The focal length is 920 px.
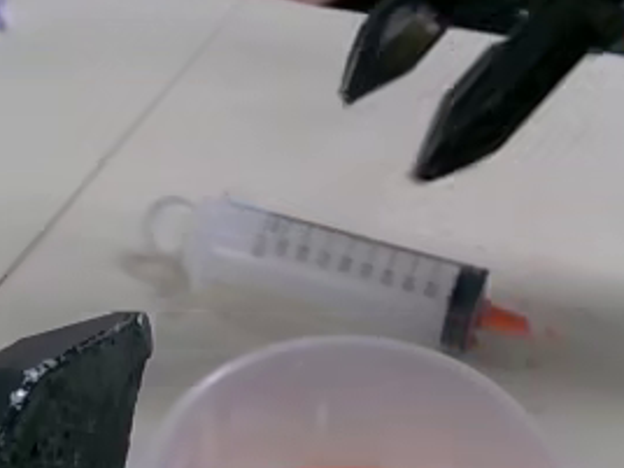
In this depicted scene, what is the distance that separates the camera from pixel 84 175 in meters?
0.482

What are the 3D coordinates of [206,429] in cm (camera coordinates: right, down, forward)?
(-2.6, 5.0, 23.2)

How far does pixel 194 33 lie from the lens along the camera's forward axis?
656 mm

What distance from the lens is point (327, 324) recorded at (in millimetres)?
390

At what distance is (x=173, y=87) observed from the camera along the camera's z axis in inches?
22.86

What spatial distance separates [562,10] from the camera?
0.293 meters

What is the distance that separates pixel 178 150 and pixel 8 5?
244 millimetres

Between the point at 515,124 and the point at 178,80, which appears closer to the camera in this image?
the point at 515,124

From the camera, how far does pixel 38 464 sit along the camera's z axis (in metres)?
0.073

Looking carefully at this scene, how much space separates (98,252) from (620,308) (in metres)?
0.241

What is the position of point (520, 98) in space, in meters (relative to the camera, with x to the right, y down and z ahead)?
(0.067, -0.043, 0.293)

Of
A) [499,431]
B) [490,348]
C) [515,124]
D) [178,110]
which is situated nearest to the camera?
[499,431]

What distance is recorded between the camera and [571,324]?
0.403m

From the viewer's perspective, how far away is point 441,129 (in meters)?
0.295

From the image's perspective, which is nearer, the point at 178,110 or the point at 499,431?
the point at 499,431

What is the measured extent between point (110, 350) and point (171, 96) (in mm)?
493

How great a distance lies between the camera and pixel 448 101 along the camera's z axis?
302 mm

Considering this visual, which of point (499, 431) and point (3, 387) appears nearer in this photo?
point (3, 387)

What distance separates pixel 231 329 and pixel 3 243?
0.390 ft

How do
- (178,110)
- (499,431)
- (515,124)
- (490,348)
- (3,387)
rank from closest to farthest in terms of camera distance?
1. (3,387)
2. (499,431)
3. (515,124)
4. (490,348)
5. (178,110)

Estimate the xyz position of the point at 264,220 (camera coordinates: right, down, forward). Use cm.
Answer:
(-2.1, -0.6, 42.2)

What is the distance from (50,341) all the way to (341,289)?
12.55 inches
